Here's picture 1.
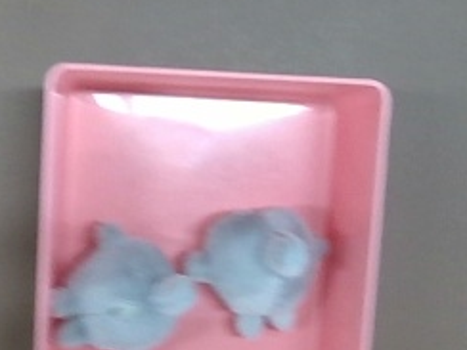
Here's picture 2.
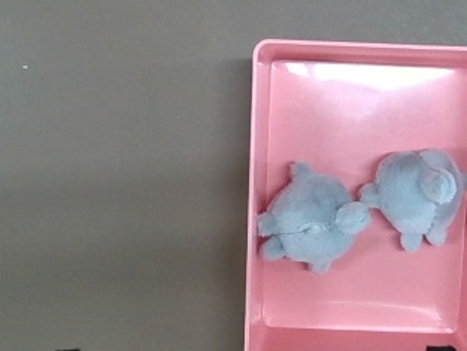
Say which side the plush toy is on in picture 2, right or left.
right
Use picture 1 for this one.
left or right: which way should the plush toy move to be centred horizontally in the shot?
right
